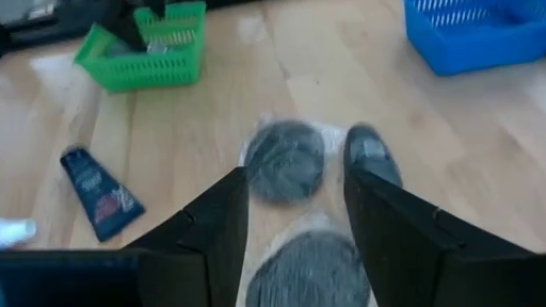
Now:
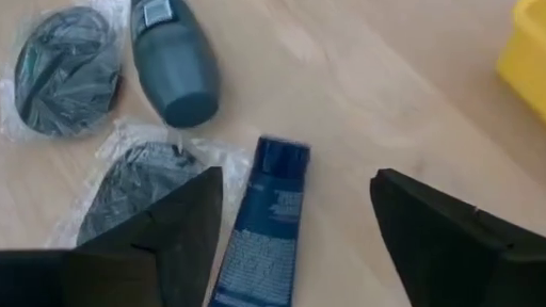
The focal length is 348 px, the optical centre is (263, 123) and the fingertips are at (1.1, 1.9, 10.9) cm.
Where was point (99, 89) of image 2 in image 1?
[306, 180]
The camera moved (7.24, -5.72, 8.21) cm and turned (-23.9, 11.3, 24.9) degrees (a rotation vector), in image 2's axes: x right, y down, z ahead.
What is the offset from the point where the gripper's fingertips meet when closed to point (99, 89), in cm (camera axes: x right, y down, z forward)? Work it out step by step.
Same point in image 1: (306, 180)
Lens distortion: small
With the camera's turn undone = (306, 180) rotated by (23.9, -11.3, -24.9) degrees = (227, 28)
Disparity in x = 227 - 99 = 128 px
Pixels from centre = 227 - 263 = -36 px
Depth = (focal length × move right - pixels from centre × move ahead) / disparity = (348 × 7.24 - (-36) × 8.21) / 128 = (2519.52 - (-295.56)) / 128 = 2815.08 / 128 = 22.0 cm
Right of the camera = (x - centre x) × depth / focal length = (99 - 263) × 22.0 / 348 = -10.4 cm
Down from the camera = (y - centre y) × depth / focal length = (89 - 123) × 22.0 / 348 = -2.1 cm
From the fingertips = (right, down, depth) - fingertips = (-10.4, -2.1, 22.0) - (1.1, 1.9, 10.9) = (-11.5, -4.0, 11.1) cm
Between the fingers? no
